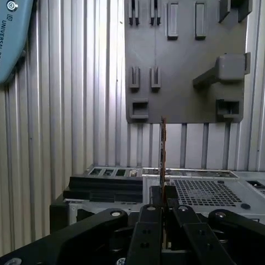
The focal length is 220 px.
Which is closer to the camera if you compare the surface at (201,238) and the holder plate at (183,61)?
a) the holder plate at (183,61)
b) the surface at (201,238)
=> b)
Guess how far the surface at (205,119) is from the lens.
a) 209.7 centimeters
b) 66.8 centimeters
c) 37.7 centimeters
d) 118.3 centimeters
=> c)
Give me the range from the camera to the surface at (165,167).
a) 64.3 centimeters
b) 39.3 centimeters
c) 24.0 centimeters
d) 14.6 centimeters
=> b)
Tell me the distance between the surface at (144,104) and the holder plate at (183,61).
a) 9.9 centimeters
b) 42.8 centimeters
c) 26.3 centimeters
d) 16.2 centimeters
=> a)
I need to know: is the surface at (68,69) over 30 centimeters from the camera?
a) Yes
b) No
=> a)
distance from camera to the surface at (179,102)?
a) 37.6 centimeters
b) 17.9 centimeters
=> a)
